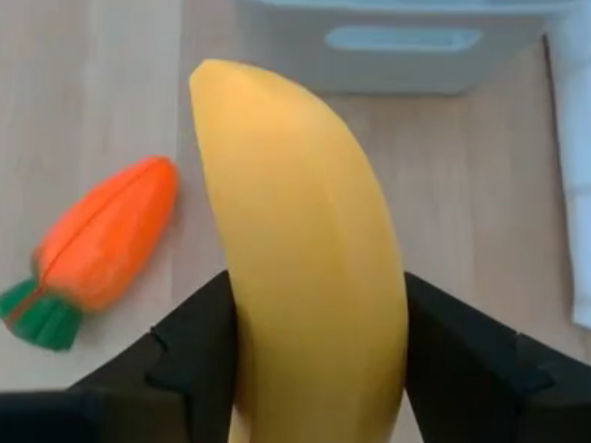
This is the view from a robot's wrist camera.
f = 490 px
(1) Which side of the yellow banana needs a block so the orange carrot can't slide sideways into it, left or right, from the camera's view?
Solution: left
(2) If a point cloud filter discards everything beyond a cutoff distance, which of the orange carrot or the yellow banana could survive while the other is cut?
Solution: the yellow banana
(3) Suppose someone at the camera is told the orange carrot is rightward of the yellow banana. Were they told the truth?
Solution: no
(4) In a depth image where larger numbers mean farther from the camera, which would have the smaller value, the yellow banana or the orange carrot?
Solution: the yellow banana
